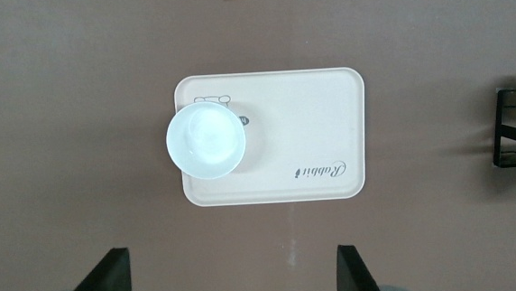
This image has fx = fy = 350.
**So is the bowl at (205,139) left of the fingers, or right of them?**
Left

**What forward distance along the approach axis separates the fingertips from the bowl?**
40.4 cm

